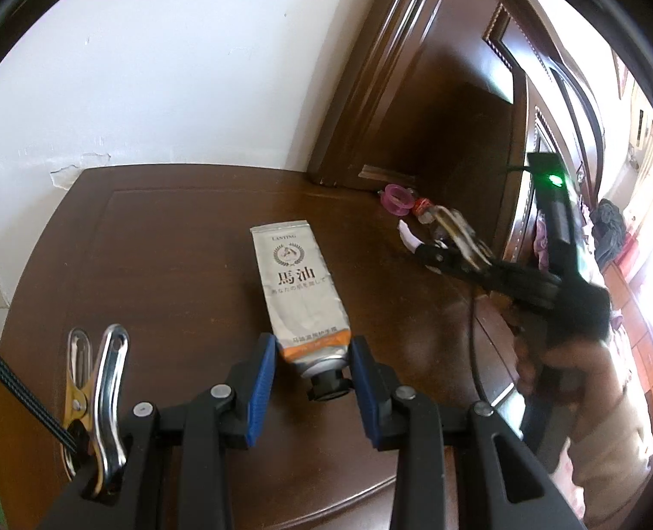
Checking: how far is point [181, 151] from my camera right now? No need to be exact. Say it as you would aloud.
twenty-four centimetres
Measure how much further back point [227, 194] is relative to point [192, 368]. No need to be exact. Say it as you would aloud.
twelve centimetres
At what distance from the camera does point [411, 174] appear? No need to be exact. Say it as you would aloud.
thirty-seven centimetres
